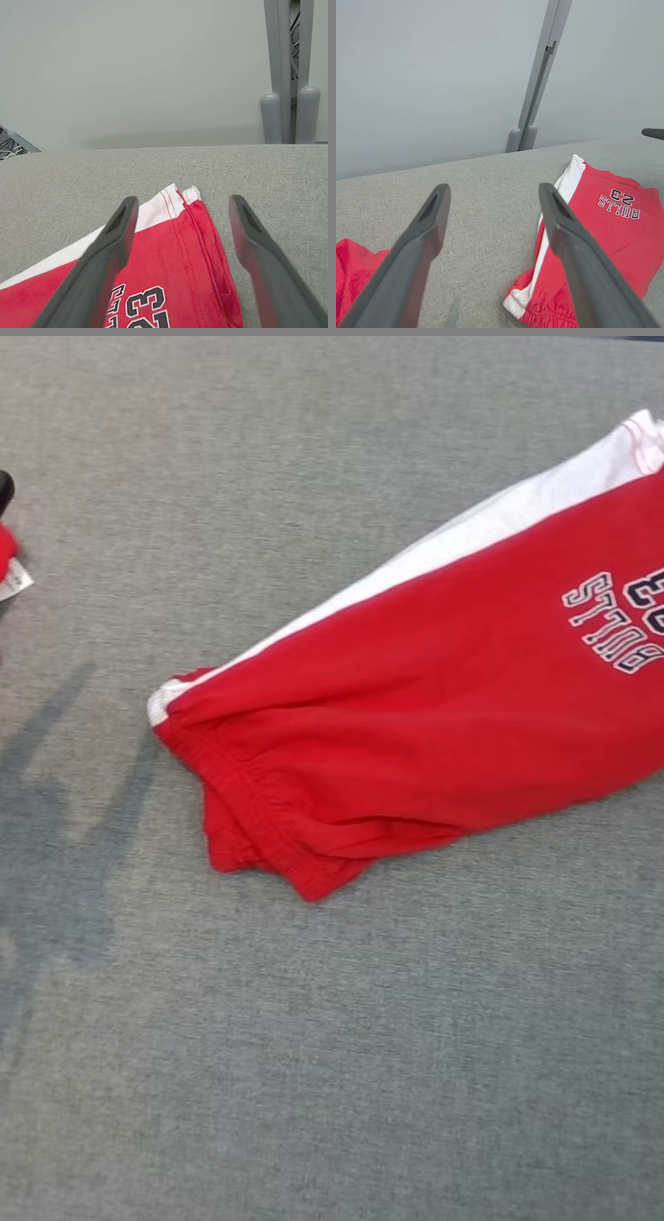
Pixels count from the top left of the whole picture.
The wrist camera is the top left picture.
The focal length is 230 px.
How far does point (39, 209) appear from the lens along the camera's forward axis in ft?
1.191

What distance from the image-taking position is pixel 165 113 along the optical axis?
56.7 cm

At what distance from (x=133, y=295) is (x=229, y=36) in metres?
0.394

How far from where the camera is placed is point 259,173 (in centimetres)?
24.3

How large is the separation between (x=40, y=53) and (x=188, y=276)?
0.581 metres

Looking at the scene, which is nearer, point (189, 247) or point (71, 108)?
point (189, 247)

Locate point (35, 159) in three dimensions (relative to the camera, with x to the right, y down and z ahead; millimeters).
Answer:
(-266, -9, 482)

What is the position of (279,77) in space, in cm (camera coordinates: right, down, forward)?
(21.3, -16.0, 39.7)

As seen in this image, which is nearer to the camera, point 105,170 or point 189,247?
point 189,247

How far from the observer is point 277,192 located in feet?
0.731

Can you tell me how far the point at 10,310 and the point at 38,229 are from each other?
11.9 centimetres

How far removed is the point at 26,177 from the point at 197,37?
41.0 centimetres

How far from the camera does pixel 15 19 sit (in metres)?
0.476

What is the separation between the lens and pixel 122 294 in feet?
0.709

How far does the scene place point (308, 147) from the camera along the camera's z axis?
0.240m

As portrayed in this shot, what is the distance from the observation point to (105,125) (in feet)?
2.282

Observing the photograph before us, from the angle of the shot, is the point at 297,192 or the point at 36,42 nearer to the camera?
the point at 297,192
